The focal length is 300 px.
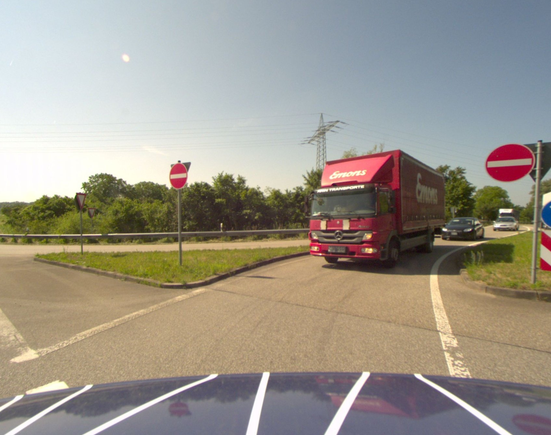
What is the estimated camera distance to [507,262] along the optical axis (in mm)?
9390

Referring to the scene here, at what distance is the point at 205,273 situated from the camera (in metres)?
8.07

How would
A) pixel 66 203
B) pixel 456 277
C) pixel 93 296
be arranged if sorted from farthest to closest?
pixel 66 203, pixel 456 277, pixel 93 296

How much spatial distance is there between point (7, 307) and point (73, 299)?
1.09 m

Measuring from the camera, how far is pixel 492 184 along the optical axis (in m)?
5.94

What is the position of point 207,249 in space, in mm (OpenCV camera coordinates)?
(-3894, 1848, 16760)

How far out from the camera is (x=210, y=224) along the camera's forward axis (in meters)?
27.1

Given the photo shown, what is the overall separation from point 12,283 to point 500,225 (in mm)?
36295

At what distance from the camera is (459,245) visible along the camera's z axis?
55.7ft

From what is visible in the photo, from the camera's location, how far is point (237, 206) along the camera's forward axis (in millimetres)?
29950

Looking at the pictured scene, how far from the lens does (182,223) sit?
26454 mm

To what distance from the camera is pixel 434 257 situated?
40.1 feet

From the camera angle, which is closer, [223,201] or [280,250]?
[280,250]

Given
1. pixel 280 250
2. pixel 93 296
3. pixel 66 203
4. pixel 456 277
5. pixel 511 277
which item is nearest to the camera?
pixel 93 296

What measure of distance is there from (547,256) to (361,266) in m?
5.25

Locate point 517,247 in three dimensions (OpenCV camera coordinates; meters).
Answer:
(11.12, 1.41, 13.92)

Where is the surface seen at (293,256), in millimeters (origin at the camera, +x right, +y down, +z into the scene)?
(715, 1588, 11850)

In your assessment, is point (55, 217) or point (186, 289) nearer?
point (186, 289)

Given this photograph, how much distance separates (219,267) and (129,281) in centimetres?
249

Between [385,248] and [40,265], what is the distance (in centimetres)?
1242

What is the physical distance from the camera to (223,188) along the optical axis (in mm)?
26958

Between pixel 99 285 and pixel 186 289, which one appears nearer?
pixel 186 289

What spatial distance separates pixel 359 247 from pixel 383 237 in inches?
28.8
